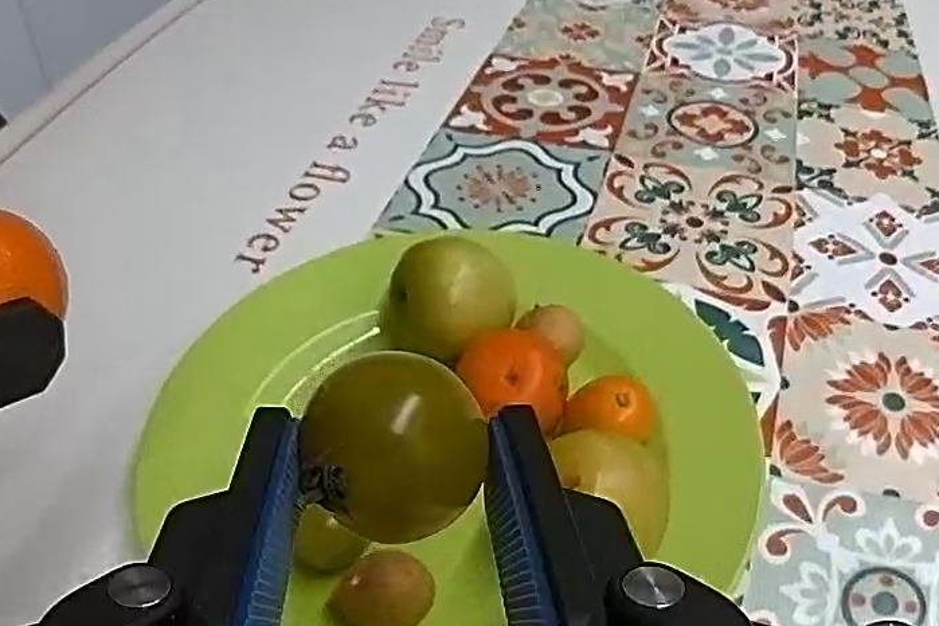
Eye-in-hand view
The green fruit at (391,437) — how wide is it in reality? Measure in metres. Approx. 0.026 m
